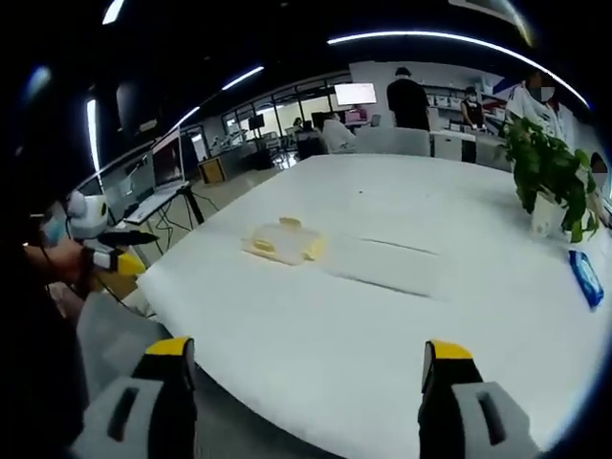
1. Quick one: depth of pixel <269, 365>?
0.22 meters.
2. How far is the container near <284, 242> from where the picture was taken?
0.44 meters.
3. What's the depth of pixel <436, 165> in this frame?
0.73 meters.
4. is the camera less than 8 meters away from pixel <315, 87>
Yes.
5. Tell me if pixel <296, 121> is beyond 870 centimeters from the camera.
No.
